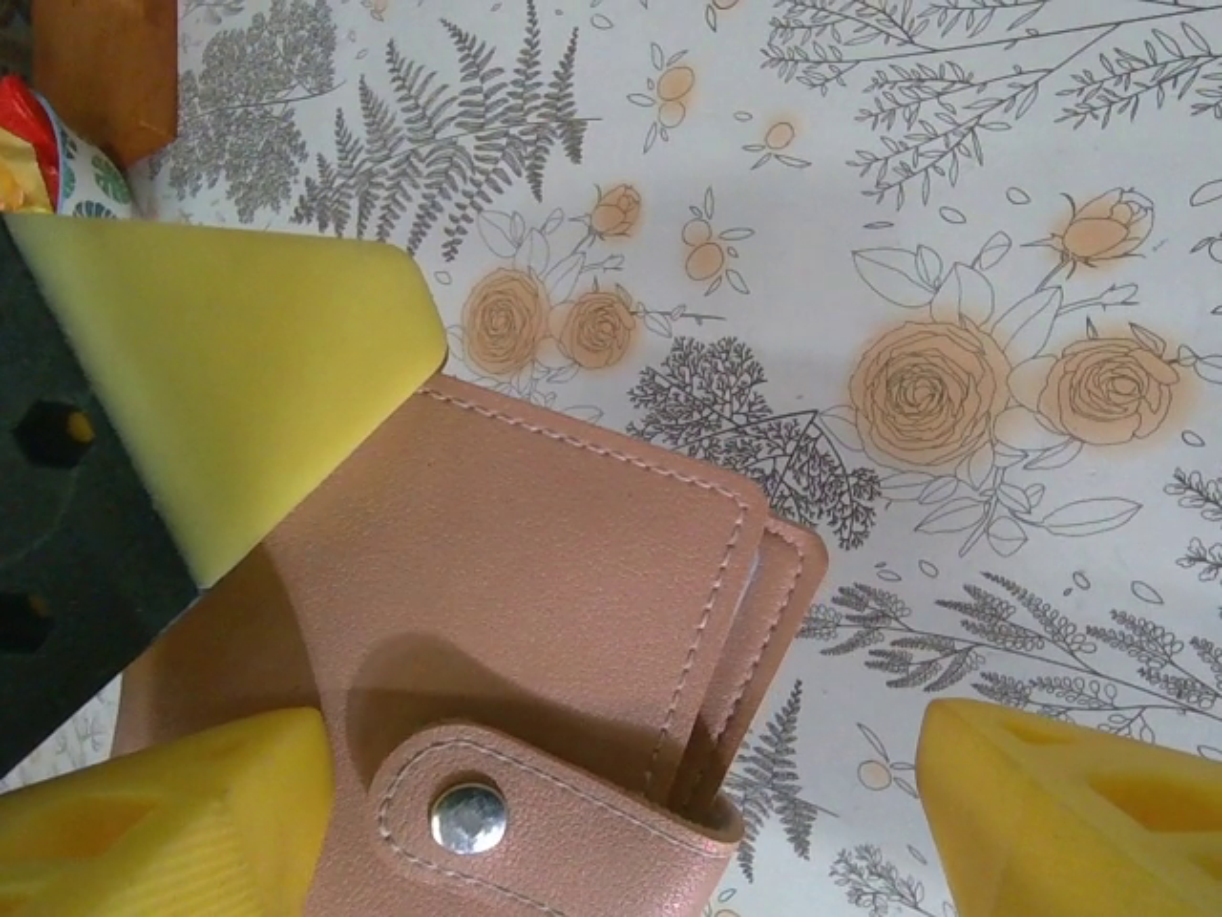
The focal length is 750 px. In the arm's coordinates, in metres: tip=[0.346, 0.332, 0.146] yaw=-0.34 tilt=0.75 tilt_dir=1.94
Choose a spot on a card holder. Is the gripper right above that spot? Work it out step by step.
Card holder: pixel (537, 597)
Spot straight below the gripper: (636, 737)
Error right in the image ≈ -0.009 m
Error up in the image ≈ 0.018 m
Image right, in the arm's axes = (cos(yaw), sin(yaw)) = (cos(-0.34), sin(-0.34)) = (0.943, -0.333)
Image up, in the arm's axes = (-sin(yaw), cos(yaw)) = (0.333, 0.943)
Move = error right · image right + error up · image up = -0.009 · (0.943, -0.333) + 0.018 · (0.333, 0.943) = (-0.002, 0.020) m
Target = tip + move = (0.346, 0.332) + (-0.002, 0.020) = (0.344, 0.352) m
Distance to move = √((-0.002)² + 0.020²) = 0.02010 m
Lined up (within 0.02 m)? 0.02010 ≥ 0.02, so no
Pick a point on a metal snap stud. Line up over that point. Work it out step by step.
Metal snap stud: pixel (468, 820)
Spot straight below the gripper: (636, 737)
Error right in the image ≈ -0.016 m
Error up in the image ≈ -0.009 m
Image right, in the arm's axes = (cos(yaw), sin(yaw)) = (cos(-0.34), sin(-0.34)) = (0.943, -0.333)
Image up, in the arm's axes = (-sin(yaw), cos(yaw)) = (0.333, 0.943)
Move = error right · image right + error up · image up = -0.016 · (0.943, -0.333) + (-0.009) · (0.333, 0.943) = (-0.018, -0.003) m
Target = tip + move = (0.346, 0.332) + (-0.018, -0.003) = (0.328, 0.329) m
Distance to move = √((-0.018)² + (-0.003)²) = 0.018 m
Lined up already (within 0.02 m)? 0.018 < 0.02, so yes
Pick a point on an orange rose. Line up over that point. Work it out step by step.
Orange rose: pixel (927, 390)
Spot straight below the gripper: (636, 737)
Error right in the image ≈ 0.019 m
Error up in the image ≈ 0.063 m
Image right, in the arm's axes = (cos(yaw), sin(yaw)) = (cos(-0.34), sin(-0.34)) = (0.943, -0.333)
Image up, in the arm's axes = (-sin(yaw), cos(yaw)) = (0.333, 0.943)
Move = error right · image right + error up · image up = 0.019 · (0.943, -0.333) + 0.063 · (0.333, 0.943) = (0.039, 0.053) m
Target = tip + move = (0.346, 0.332) + (0.039, 0.053) = (0.385, 0.385) m
Distance to move = √(0.039² + 0.053²) = 0.066 m
Lined up already (within 0.02 m)? 0.066 ≥ 0.02, so no
